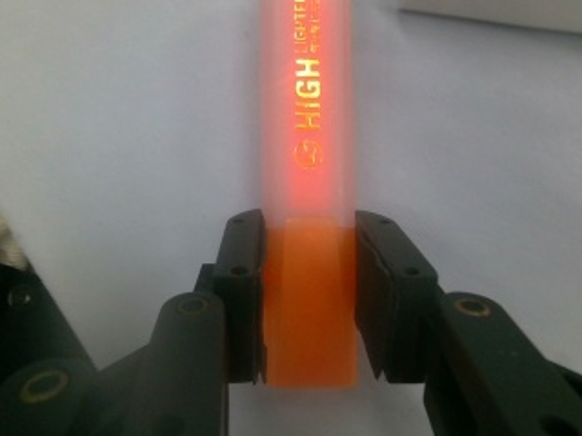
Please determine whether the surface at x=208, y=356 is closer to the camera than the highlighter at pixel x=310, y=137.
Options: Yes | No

Yes

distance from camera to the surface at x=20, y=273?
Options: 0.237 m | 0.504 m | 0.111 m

0.237 m

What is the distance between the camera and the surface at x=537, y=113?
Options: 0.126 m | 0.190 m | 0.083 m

0.126 m

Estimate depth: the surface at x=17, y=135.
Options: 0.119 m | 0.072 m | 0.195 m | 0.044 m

0.119 m

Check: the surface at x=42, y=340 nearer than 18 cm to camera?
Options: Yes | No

No

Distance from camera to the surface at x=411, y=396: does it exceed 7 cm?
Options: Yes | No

Yes

